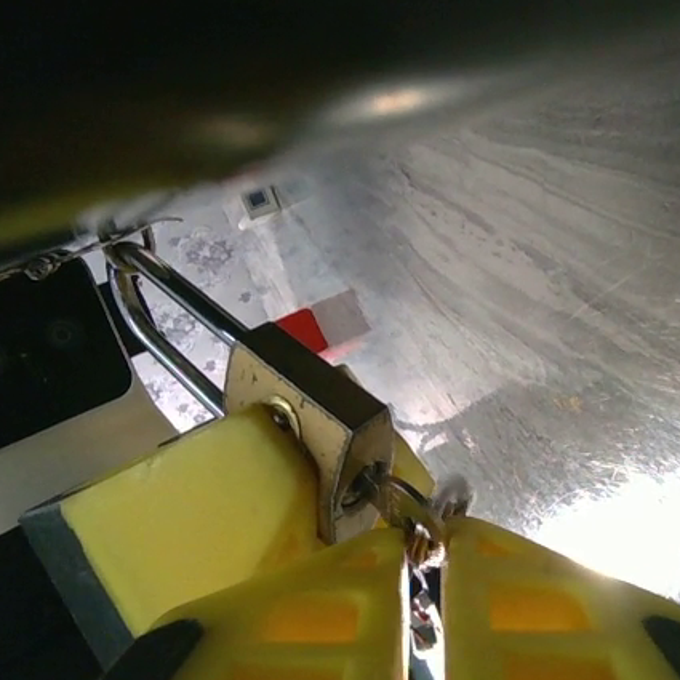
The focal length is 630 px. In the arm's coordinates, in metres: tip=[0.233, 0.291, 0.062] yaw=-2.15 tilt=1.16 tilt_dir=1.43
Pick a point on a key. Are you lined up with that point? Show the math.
Key: at (416, 530)
Spot straight below the gripper: (658, 432)
Offset right in the picture ≈ 0.000 m
Offset up in the picture ≈ 0.009 m, ignoring height (the point only appears below the landing spot because of the viewpoint)
Picture right, in the arm's axes = (cos(yaw), sin(yaw)) = (cos(-2.15), sin(-2.15)) = (-0.547, -0.837)
Picture up, in the arm's axes = (-sin(yaw), cos(yaw)) = (0.837, -0.547)
Move = offset right * picture right + offset up * picture up = 0.000 * (-0.547, -0.837) + 0.009 * (0.837, -0.547) = (0.008, -0.005) m
New position = tip + move = (0.233, 0.291) + (0.008, -0.005) = (0.241, 0.286) m
Length of the move = sqrt(0.008^2 + (-0.005)^2) = 0.009 m
Lined up (within 0.02 m)? 0.009 < 0.02, so yes
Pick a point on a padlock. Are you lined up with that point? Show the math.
Padlock: at (304, 407)
Spot straight below the gripper: (658, 432)
Offset right in the picture ≈ -0.020 m
Offset up in the picture ≈ 0.018 m
Picture right, in the arm's axes = (cos(yaw), sin(yaw)) = (cos(-2.15), sin(-2.15)) = (-0.547, -0.837)
Picture up, in the arm's axes = (-sin(yaw), cos(yaw)) = (0.837, -0.547)
Move = offset right * picture right + offset up * picture up = -0.020 * (-0.547, -0.837) + 0.018 * (0.837, -0.547) = (0.026, 0.007) m
New position = tip + move = (0.233, 0.291) + (0.026, 0.007) = (0.259, 0.298) m
Length of the move = sqrt(0.026^2 + 0.007^2) = 0.027 m
Lined up (within 0.02 m)? 0.027 >= 0.02, so no
